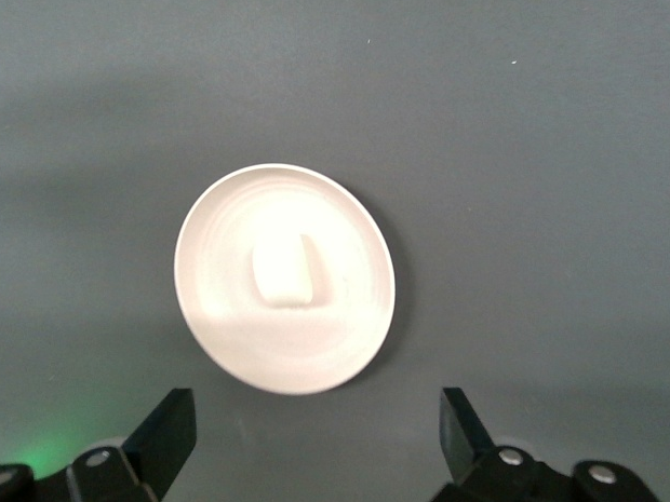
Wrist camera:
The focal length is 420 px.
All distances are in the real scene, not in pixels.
1. how far is it the spot at <70, 458> to the spot at <575, 397>
Use a full sentence.
The distance of the spot at <70, 458> from the spot at <575, 397> is about 52.5 cm.
2. Does the plate seen at <237, 340> sit beyond the 60 cm mark from the camera?
no
3. Less than 20 cm from the camera: is that where the spot at <359, 280> is?
no
